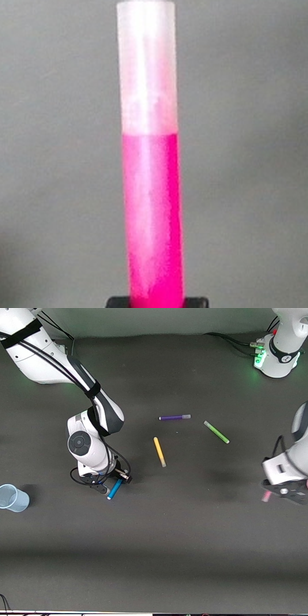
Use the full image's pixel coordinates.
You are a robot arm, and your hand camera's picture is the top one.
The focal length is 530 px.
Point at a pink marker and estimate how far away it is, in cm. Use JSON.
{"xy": [151, 228], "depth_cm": 14.5}
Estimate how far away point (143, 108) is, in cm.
14.0
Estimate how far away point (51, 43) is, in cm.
33.5
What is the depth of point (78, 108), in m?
0.35
